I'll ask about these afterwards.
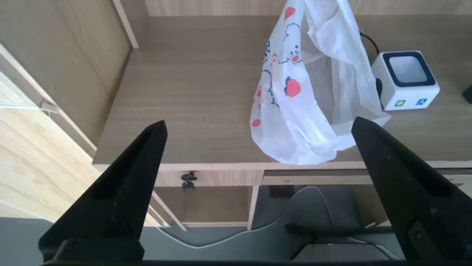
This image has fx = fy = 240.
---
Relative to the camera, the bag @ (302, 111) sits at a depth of 36 cm.
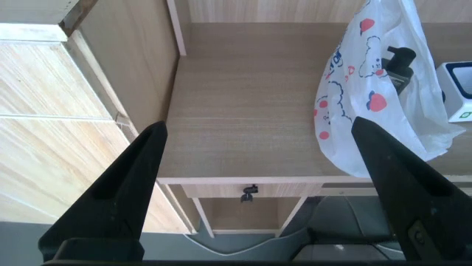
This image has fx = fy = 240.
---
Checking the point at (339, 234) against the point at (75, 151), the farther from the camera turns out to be the point at (339, 234).
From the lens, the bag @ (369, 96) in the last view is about 36 cm away.
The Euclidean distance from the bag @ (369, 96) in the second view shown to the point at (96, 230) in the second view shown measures 39 cm.
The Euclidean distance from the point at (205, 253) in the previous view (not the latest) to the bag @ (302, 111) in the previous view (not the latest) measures 87 cm.
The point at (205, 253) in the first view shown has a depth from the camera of 103 cm.
